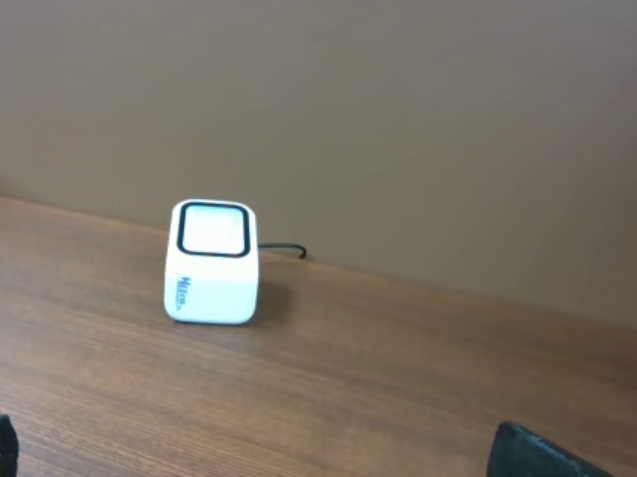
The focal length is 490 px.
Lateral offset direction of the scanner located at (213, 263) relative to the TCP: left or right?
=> left
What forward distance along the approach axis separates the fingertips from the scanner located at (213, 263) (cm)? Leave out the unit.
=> 35.4
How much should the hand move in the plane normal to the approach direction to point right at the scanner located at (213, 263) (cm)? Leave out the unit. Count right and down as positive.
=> -4.0, 12.1
